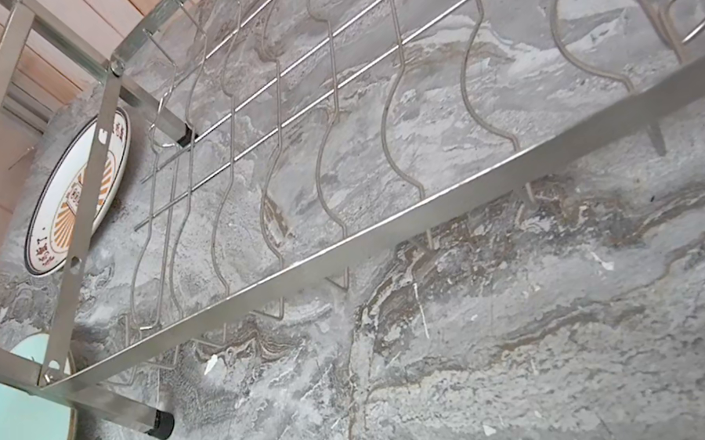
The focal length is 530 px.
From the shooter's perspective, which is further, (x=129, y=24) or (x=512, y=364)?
(x=129, y=24)

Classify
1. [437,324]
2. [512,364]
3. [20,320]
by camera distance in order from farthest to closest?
[20,320] → [437,324] → [512,364]

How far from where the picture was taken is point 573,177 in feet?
0.756

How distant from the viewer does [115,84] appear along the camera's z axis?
37.7 cm

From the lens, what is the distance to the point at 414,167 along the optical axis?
28.3cm

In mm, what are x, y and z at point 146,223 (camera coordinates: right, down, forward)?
(-176, 3, 427)

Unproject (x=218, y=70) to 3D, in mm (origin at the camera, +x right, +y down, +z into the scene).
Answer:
(-119, -118, 467)

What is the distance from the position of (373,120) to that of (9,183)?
0.640 m

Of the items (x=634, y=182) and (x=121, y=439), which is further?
(x=121, y=439)

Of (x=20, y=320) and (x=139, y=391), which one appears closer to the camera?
(x=139, y=391)

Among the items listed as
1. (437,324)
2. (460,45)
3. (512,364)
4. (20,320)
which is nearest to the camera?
(512,364)

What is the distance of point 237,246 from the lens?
0.337 m

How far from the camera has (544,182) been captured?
23.6cm

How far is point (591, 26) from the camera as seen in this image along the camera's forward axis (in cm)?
26.4

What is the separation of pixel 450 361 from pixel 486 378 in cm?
1.7

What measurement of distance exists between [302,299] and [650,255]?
0.512 feet

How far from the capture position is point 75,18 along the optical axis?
2.093 ft

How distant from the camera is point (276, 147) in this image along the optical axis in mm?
363

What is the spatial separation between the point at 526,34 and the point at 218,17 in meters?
0.326

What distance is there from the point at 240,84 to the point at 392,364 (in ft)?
0.918

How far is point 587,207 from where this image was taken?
221 mm

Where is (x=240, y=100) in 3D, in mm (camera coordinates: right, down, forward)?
(-91, -85, 421)

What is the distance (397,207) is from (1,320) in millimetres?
491
